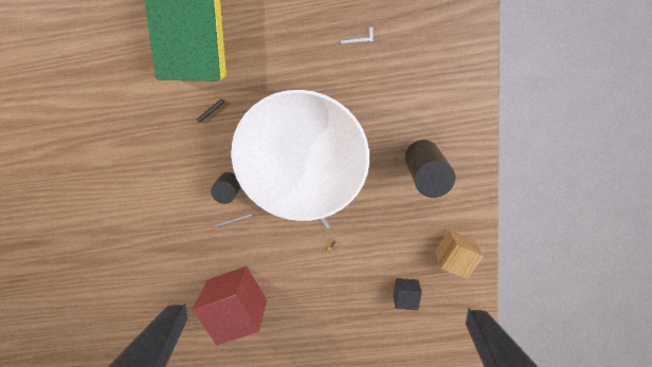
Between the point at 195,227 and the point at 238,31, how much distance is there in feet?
0.798

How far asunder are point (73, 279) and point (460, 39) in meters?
0.569

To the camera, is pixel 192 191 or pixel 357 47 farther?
pixel 192 191

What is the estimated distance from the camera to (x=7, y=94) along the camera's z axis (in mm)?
446

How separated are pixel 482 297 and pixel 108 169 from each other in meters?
0.495

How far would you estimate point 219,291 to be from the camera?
492mm

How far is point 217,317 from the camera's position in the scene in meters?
0.482

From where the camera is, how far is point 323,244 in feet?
1.658

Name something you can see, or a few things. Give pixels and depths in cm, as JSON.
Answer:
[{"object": "sponge", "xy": [185, 35], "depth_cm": 38.7}, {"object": "cylinder", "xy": [429, 168], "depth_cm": 38.7}, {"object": "bowl", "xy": [300, 154], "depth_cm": 45.5}, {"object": "hex key", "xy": [360, 39], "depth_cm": 40.4}, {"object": "block", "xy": [458, 254], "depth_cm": 46.2}, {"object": "cap", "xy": [225, 188], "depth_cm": 44.9}]

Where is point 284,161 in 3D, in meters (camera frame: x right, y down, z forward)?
(-0.048, -0.025, 0.459)

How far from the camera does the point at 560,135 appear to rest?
137.4 cm

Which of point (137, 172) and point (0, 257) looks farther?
point (0, 257)

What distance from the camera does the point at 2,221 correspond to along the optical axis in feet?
1.678

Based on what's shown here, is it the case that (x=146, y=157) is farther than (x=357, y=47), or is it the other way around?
(x=146, y=157)

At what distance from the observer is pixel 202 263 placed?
1.721ft

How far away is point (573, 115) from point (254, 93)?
129.0cm

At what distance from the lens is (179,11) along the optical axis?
1.241ft

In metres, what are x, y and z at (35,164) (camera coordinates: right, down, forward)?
(-0.347, -0.023, 0.478)
